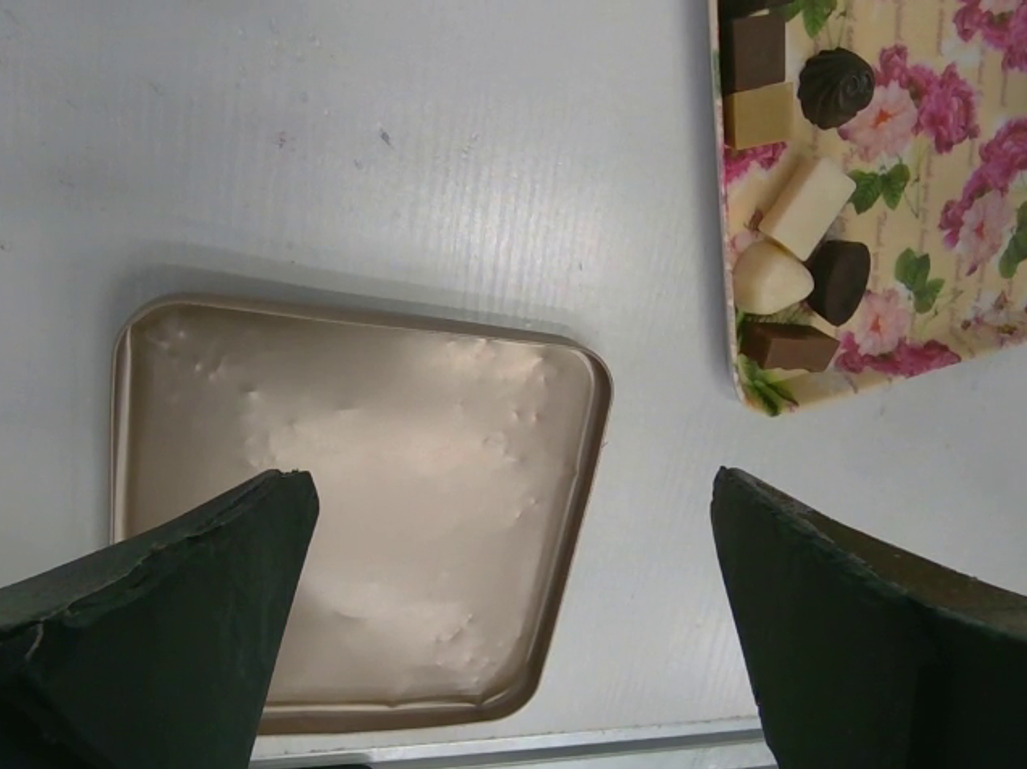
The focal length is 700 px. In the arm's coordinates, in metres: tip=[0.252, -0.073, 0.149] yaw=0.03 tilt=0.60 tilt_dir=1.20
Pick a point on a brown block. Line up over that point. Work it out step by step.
Brown block: at (789, 344)
Going straight down, the gripper lands at: (424, 334)
Offset right in the picture ≈ 0.152 m
Offset up in the picture ≈ -0.011 m
Picture right, in the arm's axes = (cos(yaw), sin(yaw)) = (cos(0.03), sin(0.03)) = (1.000, 0.030)
Picture up, in the arm's axes = (-sin(yaw), cos(yaw)) = (-0.030, 1.000)
Move = offset right × picture right + offset up × picture up = 0.152 × (1.000, 0.030) + (-0.011) × (-0.030, 1.000) = (0.152, -0.006) m
New position = tip + move = (0.252, -0.073) + (0.152, -0.006) = (0.404, -0.079) m
Length of the move = √(0.152² + (-0.006)²) = 0.152 m
Lined up already (within 0.02 m)? 0.152 ≥ 0.02, so no
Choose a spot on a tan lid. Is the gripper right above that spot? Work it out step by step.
Tan lid: at (353, 484)
Going straight down, the gripper lands at: (424, 334)
Offset right in the picture ≈ -0.031 m
Offset up in the picture ≈ -0.060 m
Picture right, in the arm's axes = (cos(yaw), sin(yaw)) = (cos(0.03), sin(0.03)) = (1.000, 0.030)
Picture up, in the arm's axes = (-sin(yaw), cos(yaw)) = (-0.030, 1.000)
Move = offset right × picture right + offset up × picture up = -0.031 × (1.000, 0.030) + (-0.060) × (-0.030, 1.000) = (-0.029, -0.061) m
New position = tip + move = (0.252, -0.073) + (-0.029, -0.061) = (0.223, -0.134) m
Length of the move = √((-0.029)² + (-0.061)²) = 0.068 m
Lined up (within 0.02 m)? 0.068 ≥ 0.02, so no
